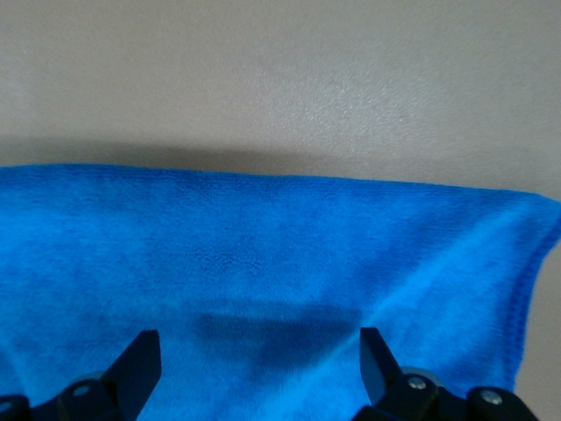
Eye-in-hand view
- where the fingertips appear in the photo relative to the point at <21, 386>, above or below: above
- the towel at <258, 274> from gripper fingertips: 3.1 centimeters
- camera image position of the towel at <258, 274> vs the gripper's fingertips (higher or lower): higher
